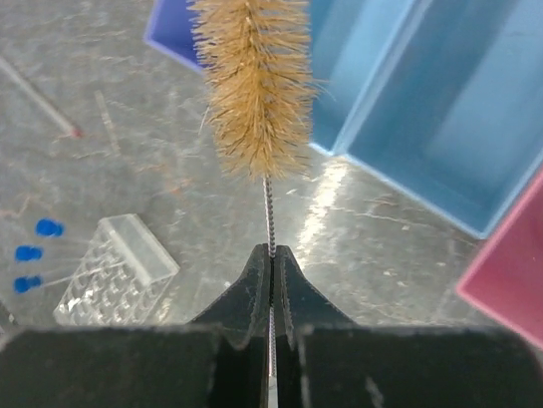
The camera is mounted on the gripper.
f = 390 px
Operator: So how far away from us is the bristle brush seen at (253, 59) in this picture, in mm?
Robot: Somewhere near 96 mm.
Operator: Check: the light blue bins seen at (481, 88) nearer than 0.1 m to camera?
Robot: nope
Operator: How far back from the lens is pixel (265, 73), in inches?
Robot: Somewhere near 3.8 in.
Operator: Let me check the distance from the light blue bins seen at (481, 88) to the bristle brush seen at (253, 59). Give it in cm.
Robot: That's roughly 17.0 cm.
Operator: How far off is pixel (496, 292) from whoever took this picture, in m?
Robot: Approximately 0.174 m.
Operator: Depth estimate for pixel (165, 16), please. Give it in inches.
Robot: Pixel (165, 16) sits about 9.5 in away.
